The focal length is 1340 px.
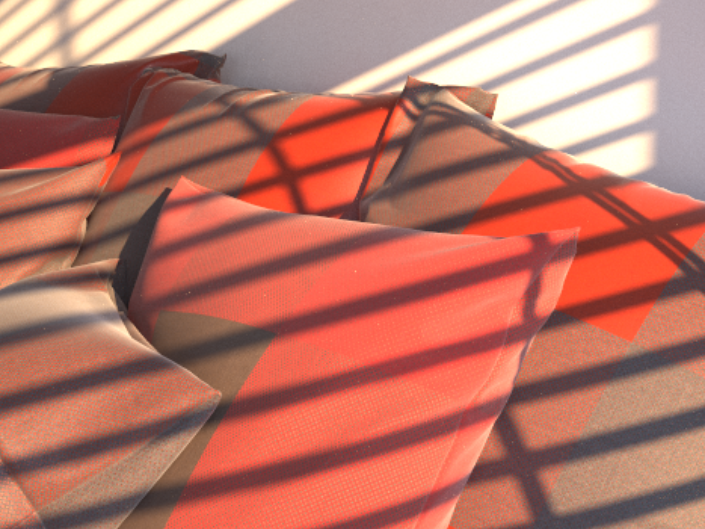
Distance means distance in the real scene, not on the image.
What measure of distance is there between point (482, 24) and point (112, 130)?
2.07 ft

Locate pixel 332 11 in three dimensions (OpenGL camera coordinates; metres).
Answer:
(-0.03, 0.42, -2.21)

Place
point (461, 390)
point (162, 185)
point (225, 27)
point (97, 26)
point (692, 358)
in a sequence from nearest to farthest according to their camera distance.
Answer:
point (461, 390) → point (692, 358) → point (162, 185) → point (225, 27) → point (97, 26)

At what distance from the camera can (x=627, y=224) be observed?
1.49m

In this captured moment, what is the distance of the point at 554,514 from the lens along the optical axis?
135 cm

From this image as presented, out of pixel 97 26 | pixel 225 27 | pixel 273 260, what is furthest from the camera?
pixel 97 26

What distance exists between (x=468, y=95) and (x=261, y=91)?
0.38 m

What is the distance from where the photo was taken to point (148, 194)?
1993mm

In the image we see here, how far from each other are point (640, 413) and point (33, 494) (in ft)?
2.03

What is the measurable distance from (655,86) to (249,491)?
802 millimetres

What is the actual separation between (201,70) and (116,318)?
2.70ft

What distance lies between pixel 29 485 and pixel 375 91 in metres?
1.01

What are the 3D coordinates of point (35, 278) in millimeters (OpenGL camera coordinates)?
(-405, -18, -1730)

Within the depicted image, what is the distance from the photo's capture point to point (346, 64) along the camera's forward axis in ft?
7.24

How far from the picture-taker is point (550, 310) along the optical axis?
134cm

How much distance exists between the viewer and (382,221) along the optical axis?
1.66 m

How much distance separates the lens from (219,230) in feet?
5.40

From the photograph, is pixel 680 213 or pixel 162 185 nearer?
pixel 680 213

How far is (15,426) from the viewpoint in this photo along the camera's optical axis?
1.37 metres

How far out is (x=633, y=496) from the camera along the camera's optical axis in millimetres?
1339

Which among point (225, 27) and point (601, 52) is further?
point (225, 27)

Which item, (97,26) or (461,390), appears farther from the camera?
(97,26)

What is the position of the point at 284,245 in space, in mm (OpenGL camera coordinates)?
(-76, 22, -1509)
